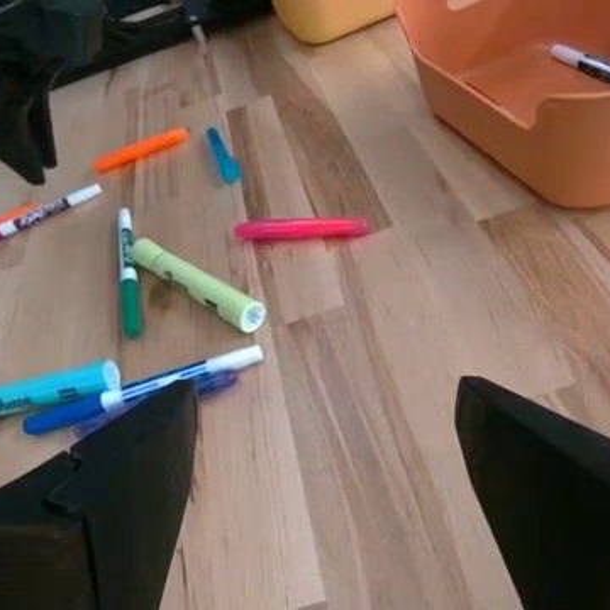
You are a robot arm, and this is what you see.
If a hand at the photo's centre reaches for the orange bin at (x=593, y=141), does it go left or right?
right
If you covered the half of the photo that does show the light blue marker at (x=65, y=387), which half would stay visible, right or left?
right
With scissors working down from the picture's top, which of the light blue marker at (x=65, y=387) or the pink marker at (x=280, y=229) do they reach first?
the pink marker
